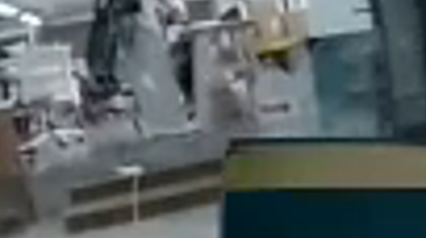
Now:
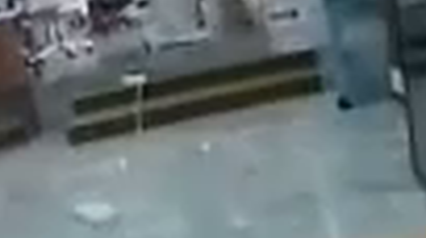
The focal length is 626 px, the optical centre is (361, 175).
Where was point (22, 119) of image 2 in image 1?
[18, 207]
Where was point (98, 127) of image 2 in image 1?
[95, 216]
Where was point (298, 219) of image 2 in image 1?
out of view
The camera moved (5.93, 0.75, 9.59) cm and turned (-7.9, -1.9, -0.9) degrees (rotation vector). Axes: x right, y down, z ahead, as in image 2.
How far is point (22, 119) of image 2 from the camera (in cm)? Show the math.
In image 1: (18, 207)
Lens distortion: too large to triangulate
Depth: about 347.2 cm
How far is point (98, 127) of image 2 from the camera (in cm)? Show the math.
In image 1: (95, 216)
Lens distortion: too large to triangulate
Depth: about 317.2 cm
